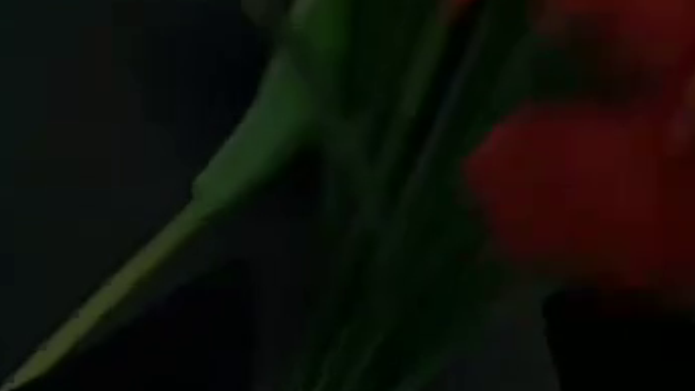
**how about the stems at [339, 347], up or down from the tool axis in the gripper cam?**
down

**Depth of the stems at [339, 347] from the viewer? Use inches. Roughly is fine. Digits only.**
5

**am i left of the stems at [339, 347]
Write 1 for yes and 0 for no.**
0

